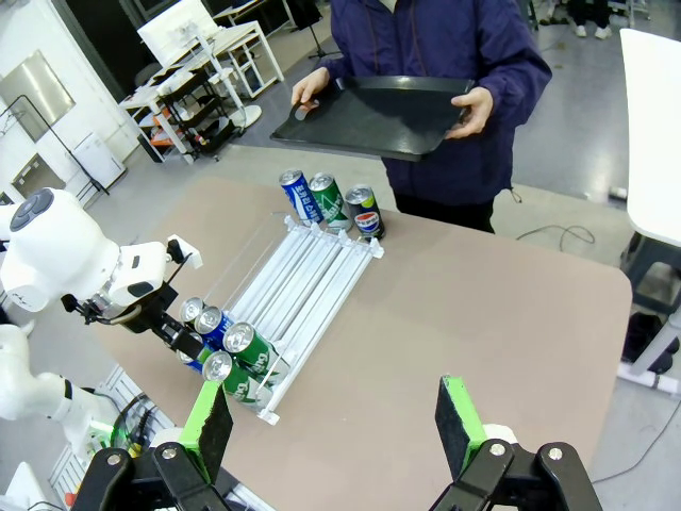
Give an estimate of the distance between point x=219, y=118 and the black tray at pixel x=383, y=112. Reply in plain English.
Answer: Point x=219, y=118 and the black tray at pixel x=383, y=112 are 289.9 cm apart.
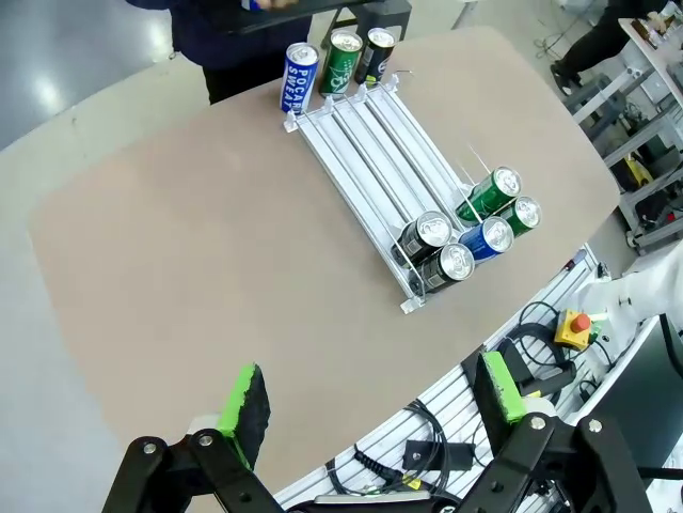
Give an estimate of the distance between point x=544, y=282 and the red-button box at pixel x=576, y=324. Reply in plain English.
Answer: Point x=544, y=282 and the red-button box at pixel x=576, y=324 are 16.7 cm apart.
